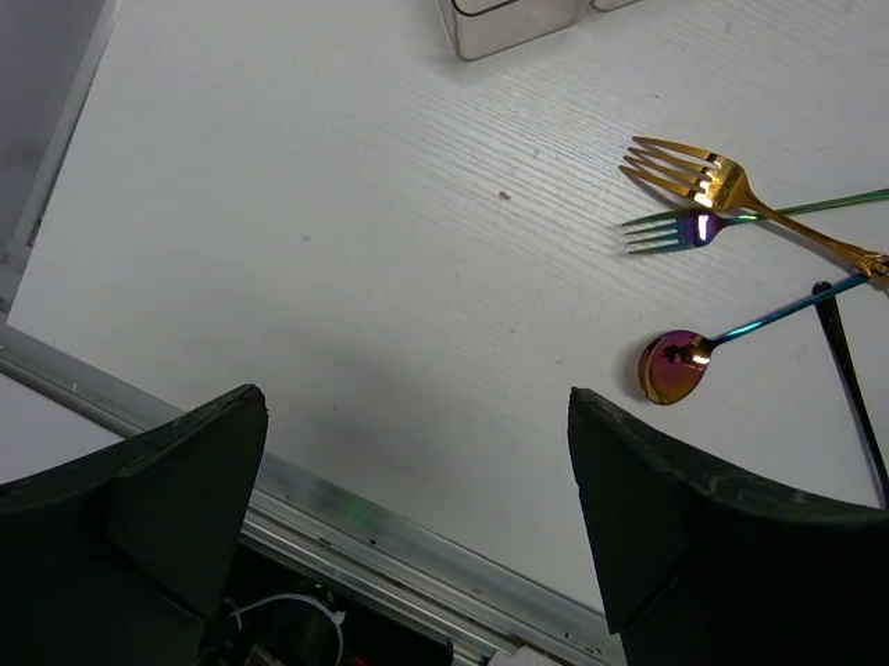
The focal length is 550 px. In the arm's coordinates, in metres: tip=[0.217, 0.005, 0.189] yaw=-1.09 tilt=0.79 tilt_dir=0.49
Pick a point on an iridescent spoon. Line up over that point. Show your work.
Iridescent spoon: at (674, 364)
Spot straight below the gripper: (431, 335)
Error right in the picture ≈ 0.138 m
Error up in the picture ≈ -0.014 m
Picture right, in the arm's axes = (cos(yaw), sin(yaw)) = (cos(-1.09), sin(-1.09)) = (0.462, -0.887)
Picture up, in the arm's axes = (-sin(yaw), cos(yaw)) = (0.887, 0.462)
Move = error right × picture right + error up × picture up = 0.138 × (0.462, -0.887) + (-0.014) × (0.887, 0.462) = (0.051, -0.129) m
New position = tip + move = (0.217, 0.005) + (0.051, -0.129) = (0.268, -0.124) m
Length of the move = √(0.051² + (-0.129)²) = 0.139 m
Lined up before moving (within 0.02 m)? 0.139 ≥ 0.02, so no
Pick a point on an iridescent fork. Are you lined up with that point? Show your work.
Iridescent fork: at (692, 228)
Spot straight below the gripper: (431, 335)
Error right in the picture ≈ 0.151 m
Error up in the picture ≈ 0.063 m
Picture right, in the arm's axes = (cos(yaw), sin(yaw)) = (cos(-1.09), sin(-1.09)) = (0.462, -0.887)
Picture up, in the arm's axes = (-sin(yaw), cos(yaw)) = (0.887, 0.462)
Move = error right × picture right + error up × picture up = 0.151 × (0.462, -0.887) + 0.063 × (0.887, 0.462) = (0.126, -0.105) m
New position = tip + move = (0.217, 0.005) + (0.126, -0.105) = (0.343, -0.100) m
Length of the move = √(0.126² + (-0.105)²) = 0.164 m
Lined up (within 0.02 m)? 0.164 ≥ 0.02, so no
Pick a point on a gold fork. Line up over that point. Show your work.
Gold fork: at (714, 183)
Spot straight below the gripper: (431, 335)
Error right in the picture ≈ 0.156 m
Error up in the picture ≈ 0.085 m
Picture right, in the arm's axes = (cos(yaw), sin(yaw)) = (cos(-1.09), sin(-1.09)) = (0.462, -0.887)
Picture up, in the arm's axes = (-sin(yaw), cos(yaw)) = (0.887, 0.462)
Move = error right × picture right + error up × picture up = 0.156 × (0.462, -0.887) + 0.085 × (0.887, 0.462) = (0.147, -0.099) m
New position = tip + move = (0.217, 0.005) + (0.147, -0.099) = (0.364, -0.094) m
Length of the move = √(0.147² + (-0.099)²) = 0.177 m
Lined up before moving (within 0.02 m)? 0.177 ≥ 0.02, so no
